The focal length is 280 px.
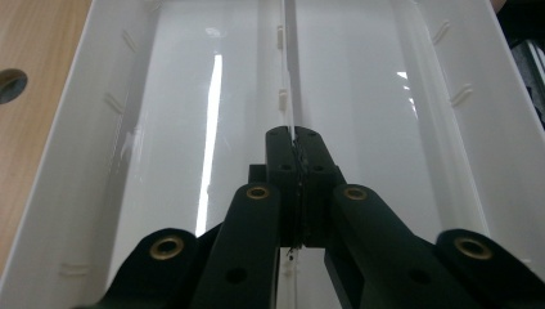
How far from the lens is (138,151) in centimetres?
20.4

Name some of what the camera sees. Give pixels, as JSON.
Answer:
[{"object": "thin upright divider", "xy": [287, 77]}]

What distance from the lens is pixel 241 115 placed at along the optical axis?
21.2 centimetres

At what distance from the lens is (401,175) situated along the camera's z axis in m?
0.19

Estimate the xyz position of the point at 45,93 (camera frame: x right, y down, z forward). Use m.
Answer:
(-0.257, -0.070, 0.314)

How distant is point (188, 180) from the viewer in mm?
196

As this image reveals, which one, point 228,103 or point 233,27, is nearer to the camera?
point 228,103

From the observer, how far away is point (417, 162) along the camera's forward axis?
0.642 ft

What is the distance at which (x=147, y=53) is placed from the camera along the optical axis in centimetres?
23.4

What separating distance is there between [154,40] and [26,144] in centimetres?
18.7

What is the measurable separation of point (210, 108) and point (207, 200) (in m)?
0.07

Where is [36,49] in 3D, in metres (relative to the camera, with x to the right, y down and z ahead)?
(-0.288, -0.128, 0.338)

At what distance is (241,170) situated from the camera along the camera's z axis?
196 millimetres

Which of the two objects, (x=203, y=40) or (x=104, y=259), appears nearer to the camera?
(x=104, y=259)

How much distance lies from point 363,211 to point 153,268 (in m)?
0.05

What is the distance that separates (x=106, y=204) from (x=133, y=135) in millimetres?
52

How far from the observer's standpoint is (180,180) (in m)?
0.20

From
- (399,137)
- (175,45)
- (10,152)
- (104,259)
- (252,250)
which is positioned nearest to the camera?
(252,250)
